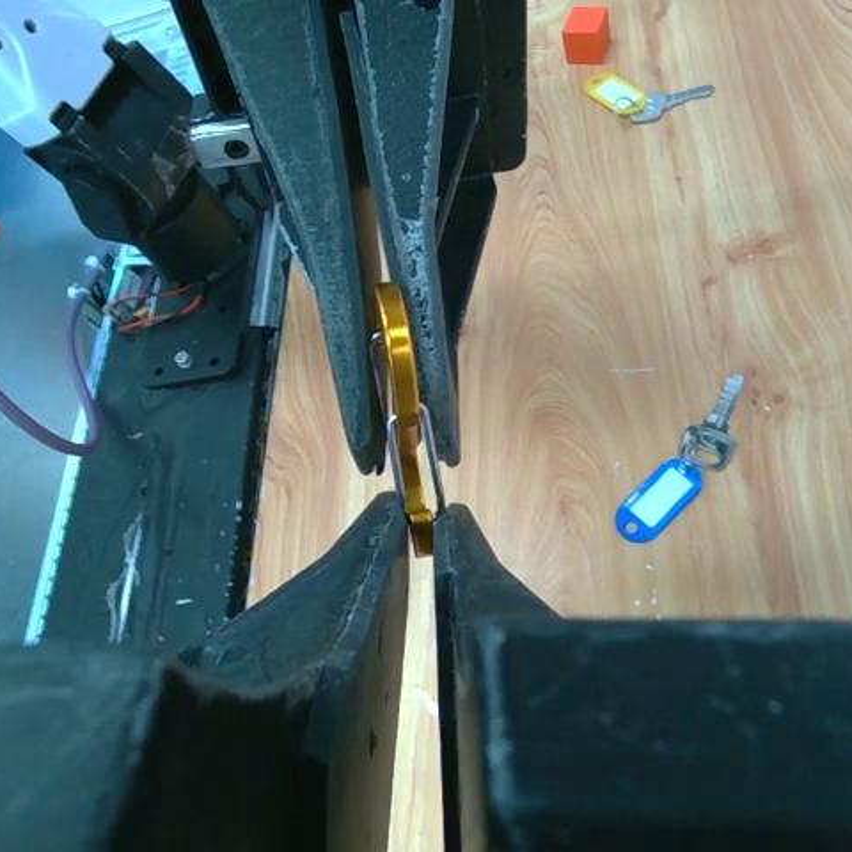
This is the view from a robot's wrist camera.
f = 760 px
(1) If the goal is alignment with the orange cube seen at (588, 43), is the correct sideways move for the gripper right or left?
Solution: right
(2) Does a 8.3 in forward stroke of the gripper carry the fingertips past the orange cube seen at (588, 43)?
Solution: no
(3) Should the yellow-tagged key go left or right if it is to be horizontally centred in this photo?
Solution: left
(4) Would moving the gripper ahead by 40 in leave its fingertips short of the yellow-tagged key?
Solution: no
